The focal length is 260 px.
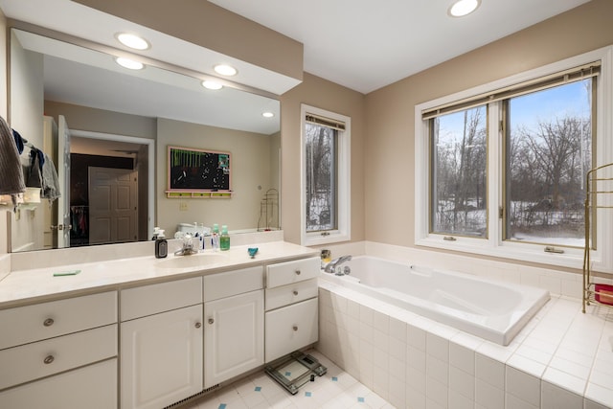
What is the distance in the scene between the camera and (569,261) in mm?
1785

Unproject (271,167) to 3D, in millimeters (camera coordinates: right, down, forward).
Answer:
(-314, -336, 2377)

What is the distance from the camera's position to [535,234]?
202cm

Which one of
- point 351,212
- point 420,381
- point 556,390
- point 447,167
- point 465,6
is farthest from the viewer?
point 351,212

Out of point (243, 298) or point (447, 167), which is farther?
point (447, 167)

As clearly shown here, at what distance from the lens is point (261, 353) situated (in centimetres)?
175

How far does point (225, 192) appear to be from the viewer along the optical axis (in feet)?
7.12

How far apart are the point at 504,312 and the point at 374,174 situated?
5.65ft

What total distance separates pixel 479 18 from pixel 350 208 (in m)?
1.89

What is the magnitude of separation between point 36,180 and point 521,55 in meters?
3.17

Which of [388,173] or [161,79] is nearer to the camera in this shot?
[161,79]

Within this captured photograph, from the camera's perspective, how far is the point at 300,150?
8.37 ft

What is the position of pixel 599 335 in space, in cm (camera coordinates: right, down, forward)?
(148, 66, 134)

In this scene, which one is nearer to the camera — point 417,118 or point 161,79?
point 161,79

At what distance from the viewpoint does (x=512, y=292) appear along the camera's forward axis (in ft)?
6.17

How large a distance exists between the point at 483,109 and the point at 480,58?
1.32ft

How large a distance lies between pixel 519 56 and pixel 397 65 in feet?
3.01

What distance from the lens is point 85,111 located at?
63.2 inches

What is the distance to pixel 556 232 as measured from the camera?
1.93 meters

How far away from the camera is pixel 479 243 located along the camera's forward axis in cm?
228

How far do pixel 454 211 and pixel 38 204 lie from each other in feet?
9.99

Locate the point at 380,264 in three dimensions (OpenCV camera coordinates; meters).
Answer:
(0.79, 0.64, 2.80)

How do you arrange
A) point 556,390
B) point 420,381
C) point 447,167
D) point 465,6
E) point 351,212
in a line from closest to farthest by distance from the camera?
point 556,390, point 420,381, point 465,6, point 447,167, point 351,212
